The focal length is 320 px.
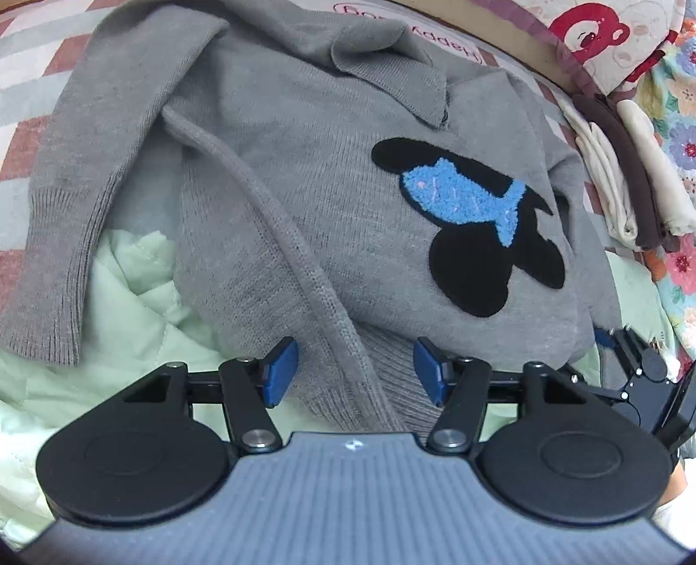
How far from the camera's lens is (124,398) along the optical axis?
67 millimetres

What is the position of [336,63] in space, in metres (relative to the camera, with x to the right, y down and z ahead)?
(-0.016, -0.198, 0.260)

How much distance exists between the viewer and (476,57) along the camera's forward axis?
40.7 cm

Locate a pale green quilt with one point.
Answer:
(130,294)

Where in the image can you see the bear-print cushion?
[600,38]

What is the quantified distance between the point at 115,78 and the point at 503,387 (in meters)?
0.323

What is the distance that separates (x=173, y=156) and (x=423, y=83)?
0.826 feet

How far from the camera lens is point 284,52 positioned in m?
0.253

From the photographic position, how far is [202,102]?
20.0 centimetres

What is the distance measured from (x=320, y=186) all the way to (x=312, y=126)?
5.7 centimetres

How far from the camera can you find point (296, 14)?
0.258 m

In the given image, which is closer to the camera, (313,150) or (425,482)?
(425,482)

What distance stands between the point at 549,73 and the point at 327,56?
64.3 centimetres

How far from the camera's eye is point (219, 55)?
215mm

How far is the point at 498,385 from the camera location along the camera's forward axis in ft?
0.295

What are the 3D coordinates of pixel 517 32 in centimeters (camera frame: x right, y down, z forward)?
(33.2, -49.3, 46.4)

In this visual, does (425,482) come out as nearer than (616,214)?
Yes

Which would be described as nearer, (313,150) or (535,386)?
(535,386)

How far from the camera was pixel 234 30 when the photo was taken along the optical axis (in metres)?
0.235
